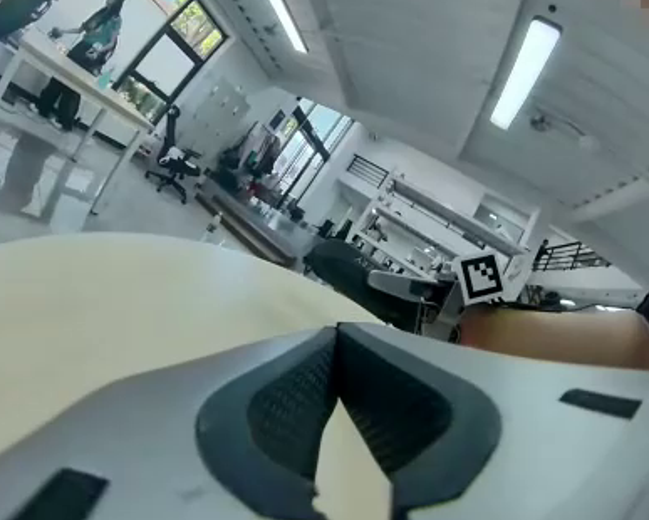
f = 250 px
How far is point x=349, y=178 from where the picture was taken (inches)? 176.7
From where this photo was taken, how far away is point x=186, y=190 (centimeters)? 361.1
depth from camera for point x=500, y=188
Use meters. 2.903
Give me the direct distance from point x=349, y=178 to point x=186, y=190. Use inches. 112.0
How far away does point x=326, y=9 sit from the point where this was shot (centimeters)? 186.4
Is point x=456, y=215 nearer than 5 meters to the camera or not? Yes.
